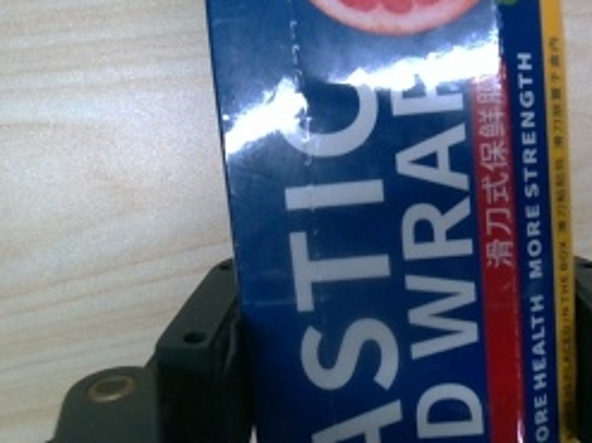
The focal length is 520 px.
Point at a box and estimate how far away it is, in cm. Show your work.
Position in the image: (389, 70)
Opposite edges: (235, 261), (570, 248)
Size in the image = √((570 − 235)² + (261 − 248)²) = 335 px
True size ≈ 5.0 cm
Distance from the camera = focal length × true size / size in the image = 520 × 5.0 / 335 = 7.8 cm
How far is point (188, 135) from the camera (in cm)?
12.1
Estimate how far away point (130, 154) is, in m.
0.121
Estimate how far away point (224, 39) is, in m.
0.073
